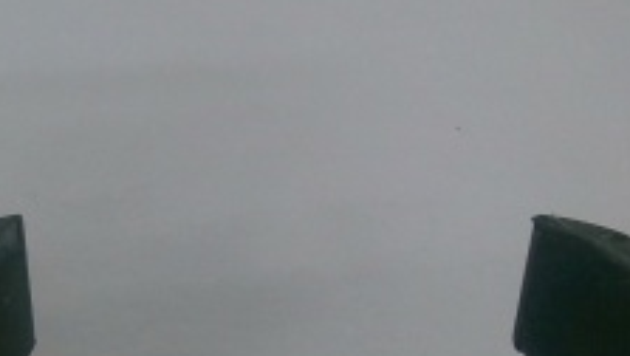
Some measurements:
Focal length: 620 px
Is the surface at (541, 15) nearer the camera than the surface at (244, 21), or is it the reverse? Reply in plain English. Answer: The surface at (244, 21), it seems.
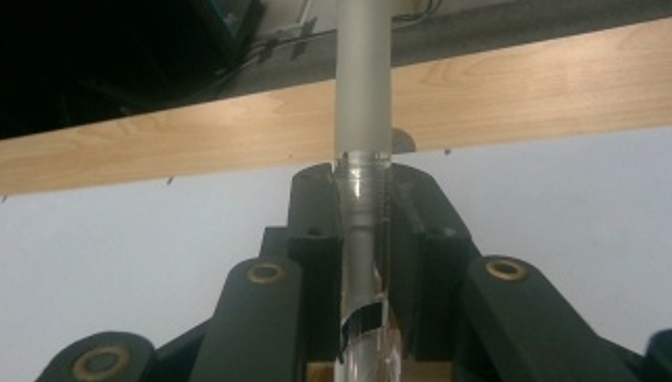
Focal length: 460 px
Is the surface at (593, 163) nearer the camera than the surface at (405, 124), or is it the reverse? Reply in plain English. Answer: The surface at (593, 163), it seems.
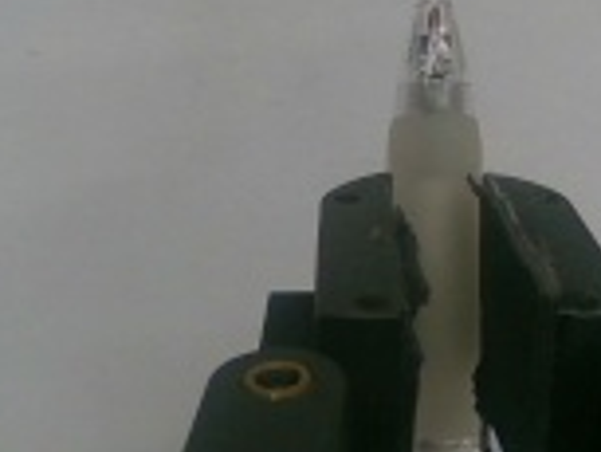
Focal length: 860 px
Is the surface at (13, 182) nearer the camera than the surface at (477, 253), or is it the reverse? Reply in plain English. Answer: The surface at (477, 253), it seems.
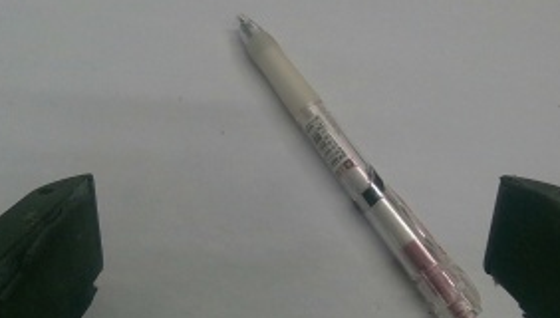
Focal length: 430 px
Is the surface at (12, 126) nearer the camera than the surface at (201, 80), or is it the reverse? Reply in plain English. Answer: The surface at (12, 126), it seems.
